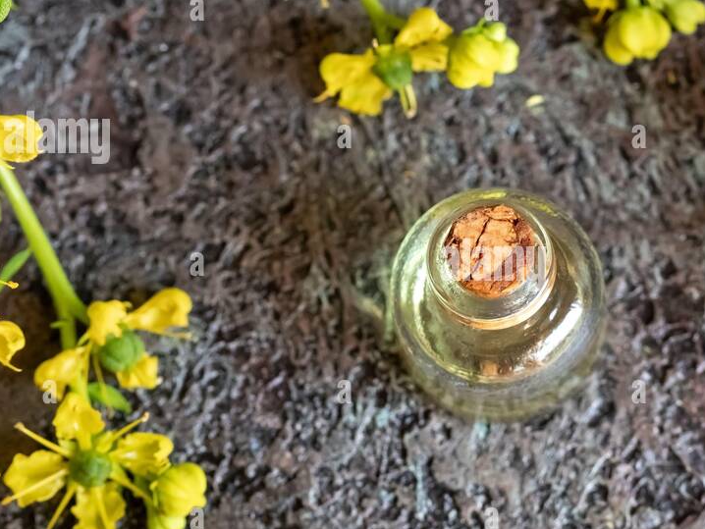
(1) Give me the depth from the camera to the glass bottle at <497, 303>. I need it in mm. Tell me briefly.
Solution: 212 mm from the camera.
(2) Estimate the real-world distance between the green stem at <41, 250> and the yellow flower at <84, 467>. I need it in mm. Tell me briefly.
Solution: Looks like 25 mm.
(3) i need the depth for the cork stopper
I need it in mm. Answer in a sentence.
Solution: I'd estimate 209 mm.
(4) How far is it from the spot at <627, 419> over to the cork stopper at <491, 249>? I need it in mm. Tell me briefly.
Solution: Estimated: 39 mm.
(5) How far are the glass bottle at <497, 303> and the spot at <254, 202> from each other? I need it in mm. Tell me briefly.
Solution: Roughly 44 mm.
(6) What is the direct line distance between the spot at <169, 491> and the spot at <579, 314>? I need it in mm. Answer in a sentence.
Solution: They're about 51 mm apart.
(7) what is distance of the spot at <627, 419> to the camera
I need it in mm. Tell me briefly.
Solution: 237 mm from the camera.
